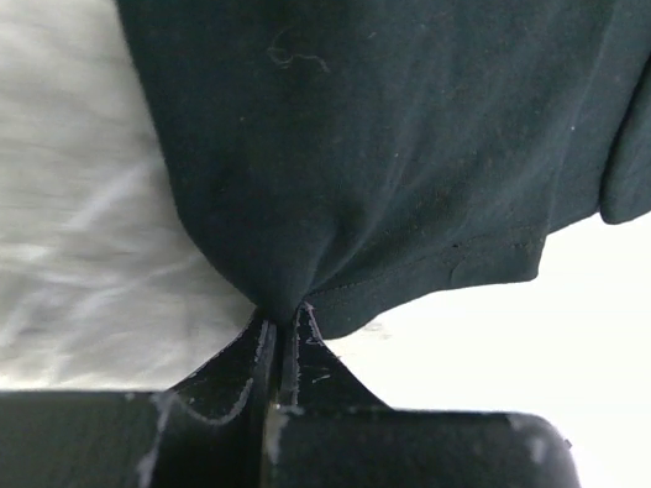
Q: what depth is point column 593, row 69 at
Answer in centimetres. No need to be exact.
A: 16 centimetres
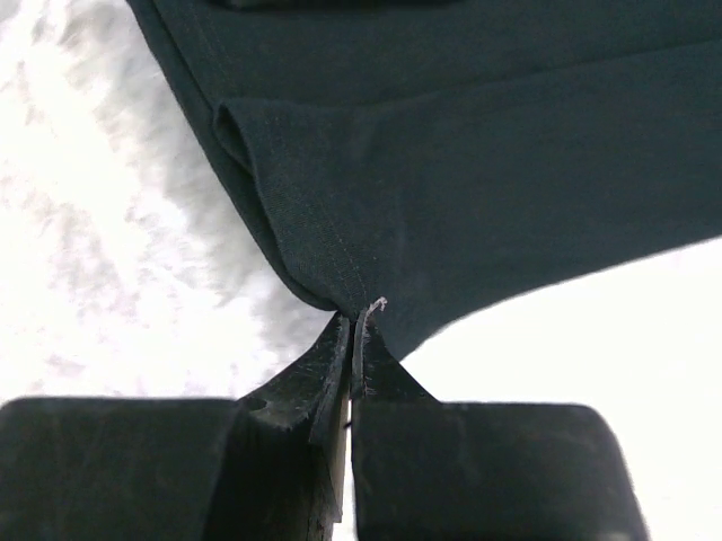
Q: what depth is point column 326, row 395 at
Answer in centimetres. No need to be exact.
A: 8 centimetres
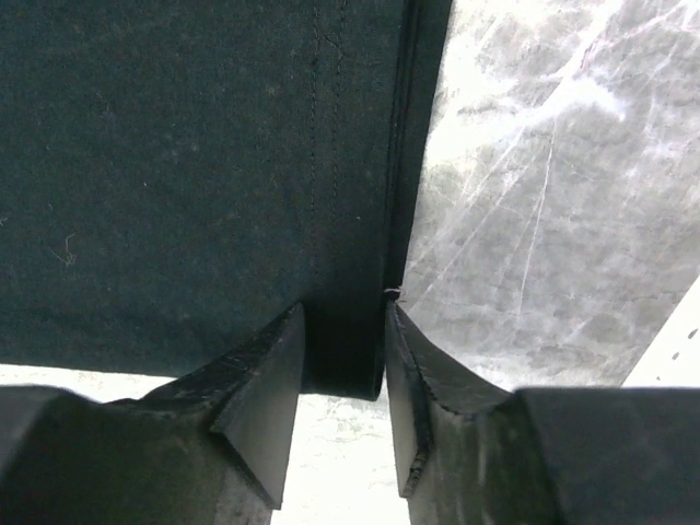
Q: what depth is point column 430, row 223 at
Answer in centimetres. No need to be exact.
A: 14 centimetres
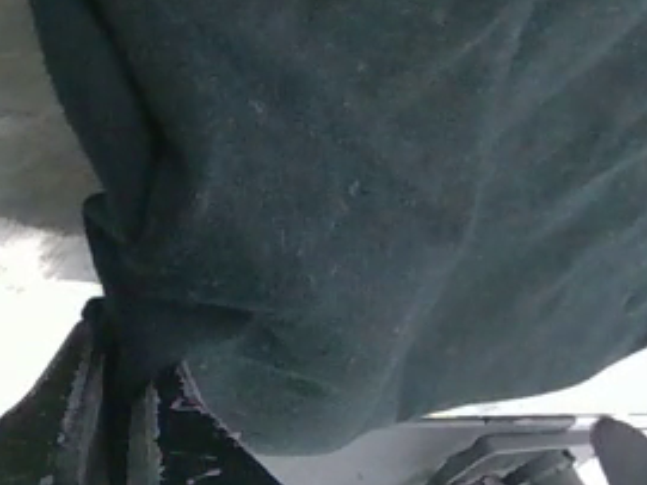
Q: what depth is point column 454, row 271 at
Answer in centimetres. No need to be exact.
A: 22 centimetres
